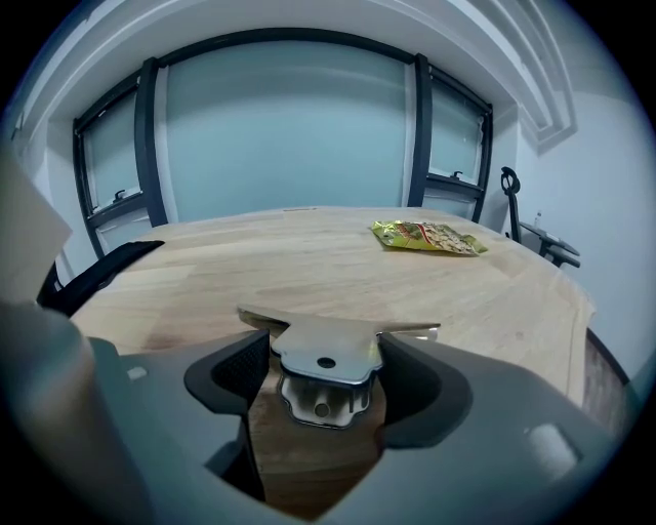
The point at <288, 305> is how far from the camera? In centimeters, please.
14.6 cm.

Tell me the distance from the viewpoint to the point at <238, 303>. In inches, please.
5.7 in.

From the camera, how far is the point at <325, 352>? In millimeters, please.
92 mm.

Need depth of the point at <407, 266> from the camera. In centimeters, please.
20.8 cm.

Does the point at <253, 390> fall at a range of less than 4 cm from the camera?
No.

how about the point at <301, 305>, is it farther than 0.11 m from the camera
Yes.

